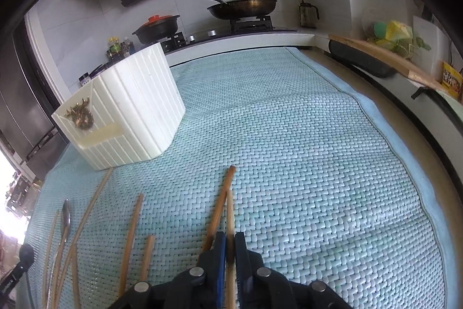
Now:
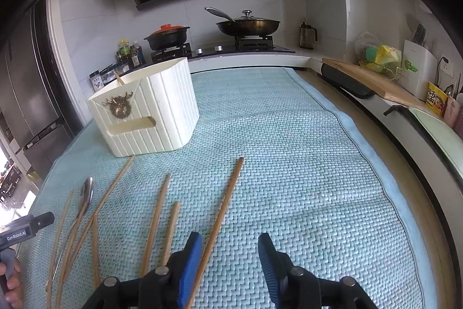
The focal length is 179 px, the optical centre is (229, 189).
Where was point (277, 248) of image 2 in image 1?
hidden
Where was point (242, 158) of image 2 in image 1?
[234, 168]
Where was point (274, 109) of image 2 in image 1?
[278, 93]
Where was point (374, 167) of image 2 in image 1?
[408, 168]
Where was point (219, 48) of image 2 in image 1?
[213, 33]
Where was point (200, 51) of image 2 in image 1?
[192, 38]
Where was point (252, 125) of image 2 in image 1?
[250, 116]
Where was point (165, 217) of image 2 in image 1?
[138, 254]
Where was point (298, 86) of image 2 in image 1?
[304, 66]
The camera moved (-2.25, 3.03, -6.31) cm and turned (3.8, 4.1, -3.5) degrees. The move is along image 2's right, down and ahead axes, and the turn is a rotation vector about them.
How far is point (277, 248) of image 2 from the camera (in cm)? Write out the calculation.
Match in image 1: hidden, so can't triangulate
Depth by eye ≈ 15.4 cm
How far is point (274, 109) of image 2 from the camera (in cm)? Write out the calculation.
Match in image 1: (278, 93)
Lens distortion: too large to triangulate
Depth by eye ≈ 32.3 cm
